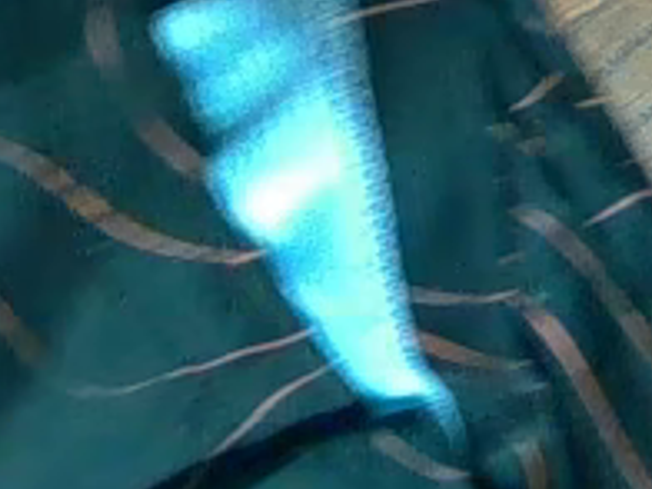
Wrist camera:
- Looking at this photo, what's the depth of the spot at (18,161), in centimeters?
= 16.5
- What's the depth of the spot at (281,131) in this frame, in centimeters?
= 16.3
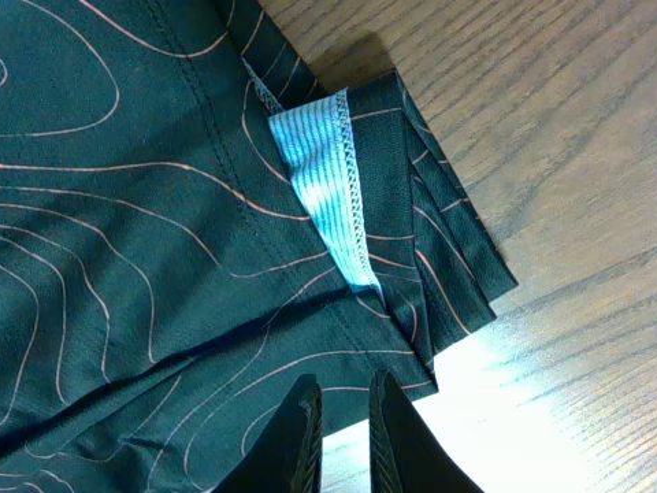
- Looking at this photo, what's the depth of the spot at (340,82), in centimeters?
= 15.2
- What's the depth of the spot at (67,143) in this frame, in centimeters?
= 15.2
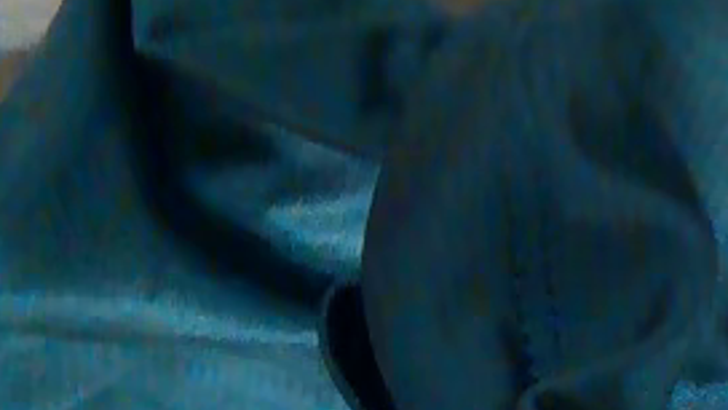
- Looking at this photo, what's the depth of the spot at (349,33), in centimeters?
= 14.5
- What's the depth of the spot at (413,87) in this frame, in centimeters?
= 14.1
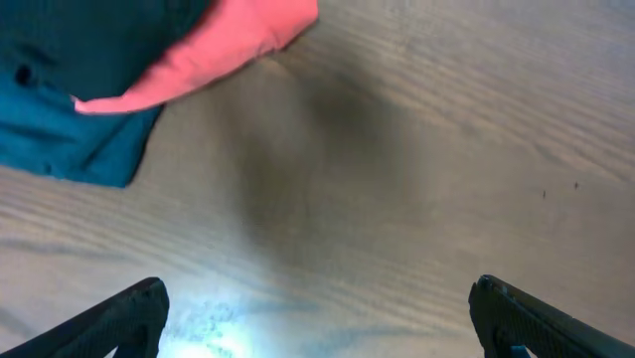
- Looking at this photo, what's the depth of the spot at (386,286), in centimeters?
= 26.5
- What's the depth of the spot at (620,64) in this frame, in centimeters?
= 34.8
